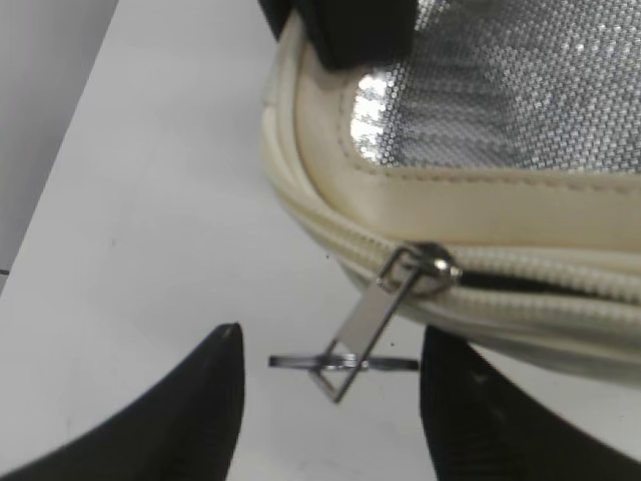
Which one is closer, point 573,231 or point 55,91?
point 573,231

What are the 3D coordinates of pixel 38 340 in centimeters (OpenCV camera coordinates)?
(-17.9, 7.4, 31.6)

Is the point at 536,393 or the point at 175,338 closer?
the point at 536,393

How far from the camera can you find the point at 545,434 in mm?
74

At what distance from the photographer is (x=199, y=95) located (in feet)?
1.021

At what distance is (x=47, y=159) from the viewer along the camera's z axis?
37.9 cm

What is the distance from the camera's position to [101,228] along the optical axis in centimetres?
31.8

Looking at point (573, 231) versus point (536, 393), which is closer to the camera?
point (573, 231)

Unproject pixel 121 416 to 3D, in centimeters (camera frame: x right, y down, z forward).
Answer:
(-3.1, 3.0, 7.8)

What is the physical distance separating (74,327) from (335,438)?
0.596 ft

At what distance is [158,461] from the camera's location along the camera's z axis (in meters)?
0.065

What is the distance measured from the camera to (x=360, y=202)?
95mm

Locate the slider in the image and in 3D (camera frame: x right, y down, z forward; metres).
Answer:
(431, 267), at (0.018, 0.007, 0.081)

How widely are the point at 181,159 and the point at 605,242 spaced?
0.873 ft

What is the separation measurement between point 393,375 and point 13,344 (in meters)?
0.256

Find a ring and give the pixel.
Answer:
(341, 361)

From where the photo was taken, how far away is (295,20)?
0.106 metres

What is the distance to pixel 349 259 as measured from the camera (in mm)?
94

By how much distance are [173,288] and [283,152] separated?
0.661 feet
